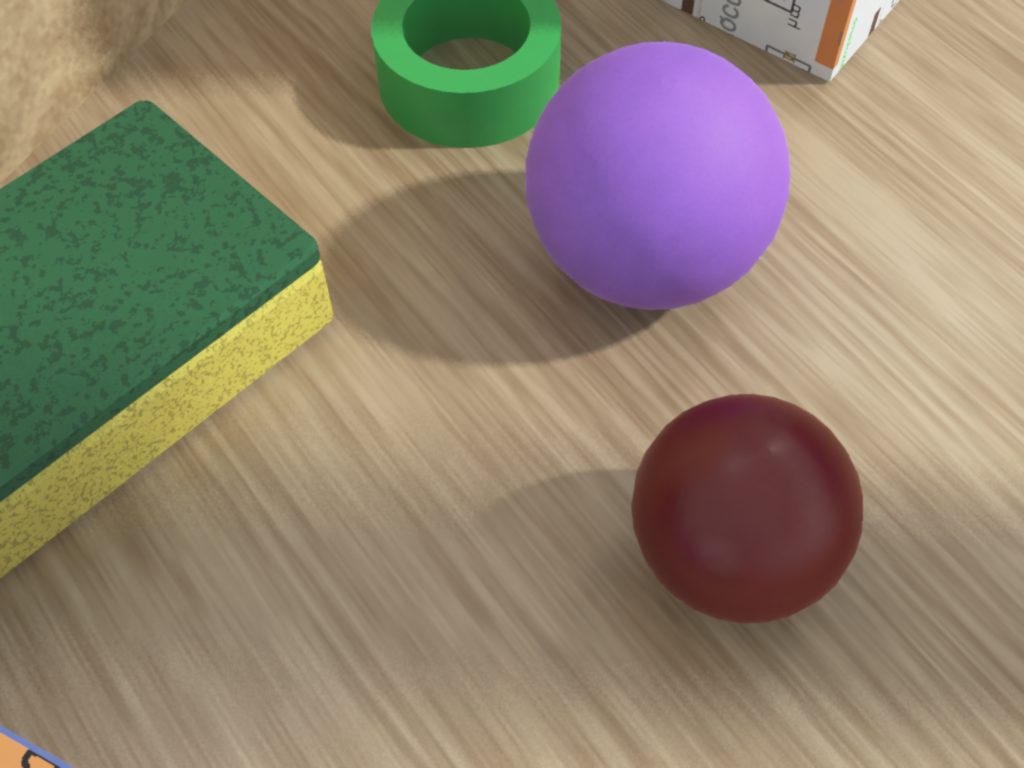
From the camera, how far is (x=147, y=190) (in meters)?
0.263

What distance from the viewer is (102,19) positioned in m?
0.310

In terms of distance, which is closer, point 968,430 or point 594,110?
point 594,110

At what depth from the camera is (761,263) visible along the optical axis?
0.287 metres

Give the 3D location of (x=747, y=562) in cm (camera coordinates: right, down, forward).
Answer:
(4.1, 3.1, 21.0)

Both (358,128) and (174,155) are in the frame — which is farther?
(358,128)

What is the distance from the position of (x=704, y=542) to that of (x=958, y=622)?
0.211 ft

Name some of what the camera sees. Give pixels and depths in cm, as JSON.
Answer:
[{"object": "ball", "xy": [657, 175], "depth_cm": 23.6}]

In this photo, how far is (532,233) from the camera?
11.51 inches

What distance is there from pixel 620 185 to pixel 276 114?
0.116 m

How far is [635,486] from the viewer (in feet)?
0.749

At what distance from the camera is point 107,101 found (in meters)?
0.316

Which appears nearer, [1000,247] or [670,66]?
[670,66]

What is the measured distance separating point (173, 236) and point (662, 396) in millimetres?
110

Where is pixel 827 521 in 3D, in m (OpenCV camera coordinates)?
(0.055, 0.024, 0.211)

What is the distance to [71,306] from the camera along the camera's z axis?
0.247m

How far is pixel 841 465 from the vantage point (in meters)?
0.217

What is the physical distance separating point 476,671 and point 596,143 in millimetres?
106
